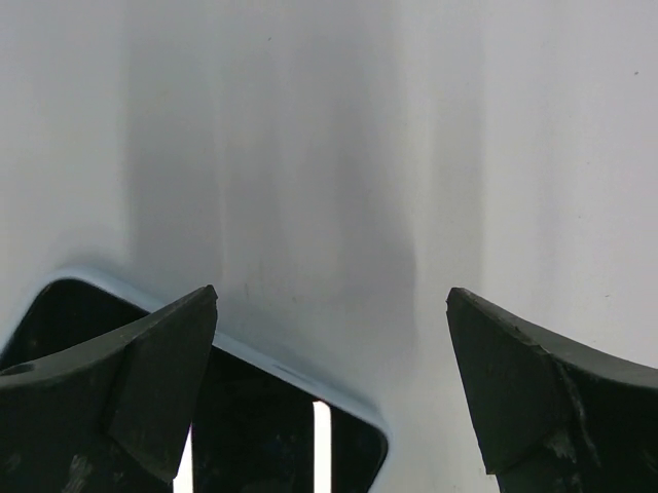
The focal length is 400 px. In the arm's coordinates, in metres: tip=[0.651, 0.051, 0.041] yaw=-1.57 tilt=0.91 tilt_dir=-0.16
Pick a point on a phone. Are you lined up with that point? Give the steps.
Phone: at (257, 431)
Spot straight below the gripper: (323, 290)
Gap right in the picture ≈ -0.027 m
Gap up in the picture ≈ -0.055 m
Picture right, in the arm's axes = (cos(yaw), sin(yaw)) = (cos(-1.57), sin(-1.57)) = (0.001, -1.000)
Picture up, in the arm's axes = (-sin(yaw), cos(yaw)) = (1.000, 0.001)
Move = gap right × picture right + gap up × picture up = -0.027 × (0.001, -1.000) + (-0.055) × (1.000, 0.001) = (-0.055, 0.027) m
Goal = tip + move = (0.651, 0.051) + (-0.055, 0.027) = (0.596, 0.078) m
Distance to move = √((-0.055)² + 0.027²) = 0.061 m
Lined up (within 0.02 m)? 0.061 ≥ 0.02, so no
